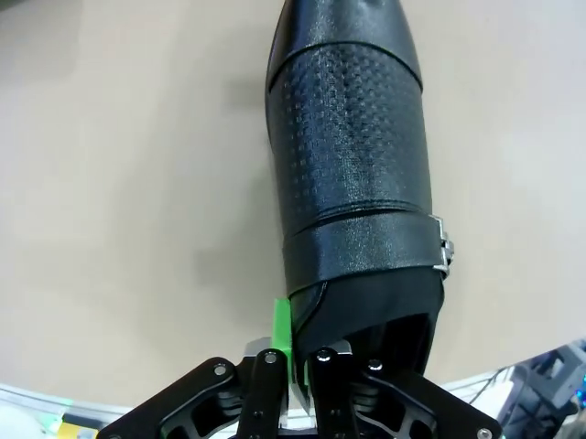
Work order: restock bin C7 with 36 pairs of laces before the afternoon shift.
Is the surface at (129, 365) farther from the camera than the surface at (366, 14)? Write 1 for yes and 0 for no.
1

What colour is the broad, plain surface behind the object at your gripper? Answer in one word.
Beige

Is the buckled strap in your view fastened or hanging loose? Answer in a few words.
It looks fastened.

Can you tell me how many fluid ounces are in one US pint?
One US pint is 16 US fluid ounces.

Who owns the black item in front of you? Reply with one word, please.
Unknown

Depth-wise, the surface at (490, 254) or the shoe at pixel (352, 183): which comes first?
The shoe at pixel (352, 183)

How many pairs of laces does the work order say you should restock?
The work order says to restock 36 pairs of laces.

